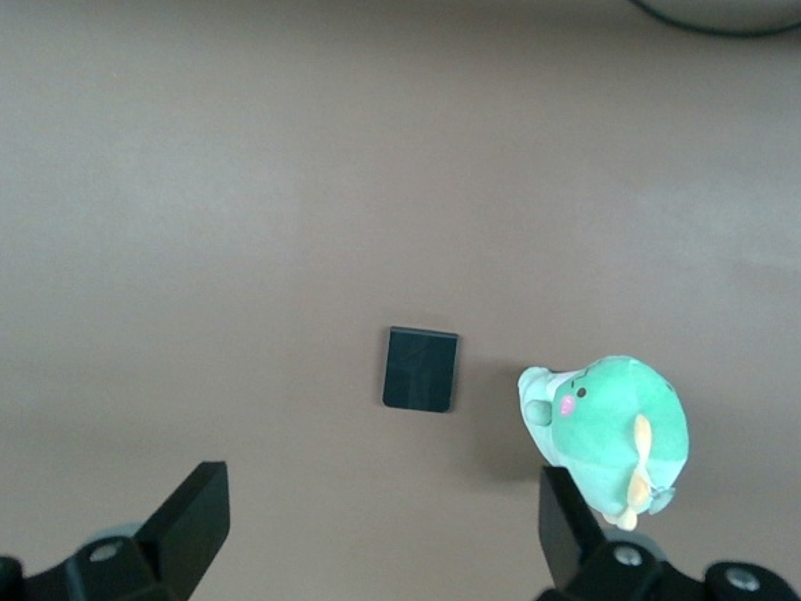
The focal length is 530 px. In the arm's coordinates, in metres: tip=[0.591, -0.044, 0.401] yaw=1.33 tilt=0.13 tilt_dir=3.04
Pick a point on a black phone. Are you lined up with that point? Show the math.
Black phone: at (421, 368)
Spot straight below the gripper: (417, 345)
Offset right in the picture ≈ 0.003 m
Offset up in the picture ≈ -0.025 m
Picture right, in the arm's axes = (cos(yaw), sin(yaw)) = (cos(1.33), sin(1.33)) = (0.238, 0.971)
Picture up, in the arm's axes = (-sin(yaw), cos(yaw)) = (-0.971, 0.238)
Move = offset right × picture right + offset up × picture up = 0.003 × (0.238, 0.971) + (-0.025) × (-0.971, 0.238) = (0.025, -0.003) m
Goal = tip + move = (0.591, -0.044) + (0.025, -0.003) = (0.616, -0.047) m
Length of the move = √(0.025² + (-0.003)²) = 0.025 m
Lined up (within 0.02 m)? 0.025 ≥ 0.02, so no
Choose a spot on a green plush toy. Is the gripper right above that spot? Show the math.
Green plush toy: at (609, 434)
Spot straight below the gripper: (417, 345)
Offset right in the picture ≈ 0.146 m
Offset up in the picture ≈ -0.051 m
Picture right, in the arm's axes = (cos(yaw), sin(yaw)) = (cos(1.33), sin(1.33)) = (0.238, 0.971)
Picture up, in the arm's axes = (-sin(yaw), cos(yaw)) = (-0.971, 0.238)
Move = offset right × picture right + offset up × picture up = 0.146 × (0.238, 0.971) + (-0.051) × (-0.971, 0.238) = (0.084, 0.130) m
Goal = tip + move = (0.591, -0.044) + (0.084, 0.130) = (0.675, 0.086) m
Length of the move = √(0.084² + 0.130²) = 0.155 m
Lined up (within 0.02 m)? 0.155 ≥ 0.02, so no
